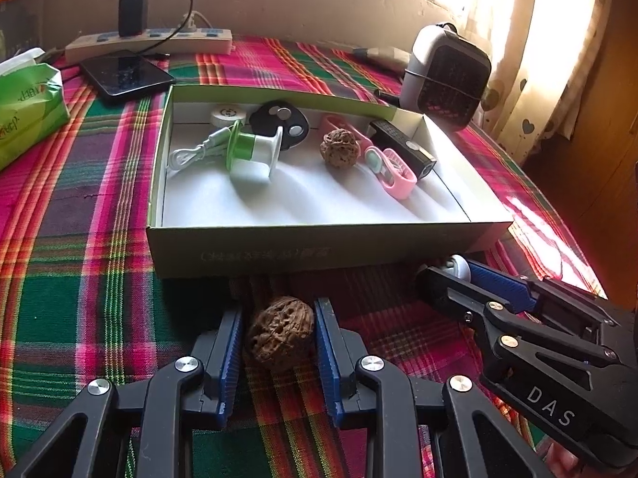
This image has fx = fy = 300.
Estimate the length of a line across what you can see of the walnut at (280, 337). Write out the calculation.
True size ≈ 3.0 cm
Edge pixels: (264, 368), (302, 300)
Apparent size = √((302 − 264)² + (368 − 300)²) = 78 px
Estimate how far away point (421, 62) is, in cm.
28.4
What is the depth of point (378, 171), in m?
0.215
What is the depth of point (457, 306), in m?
0.111
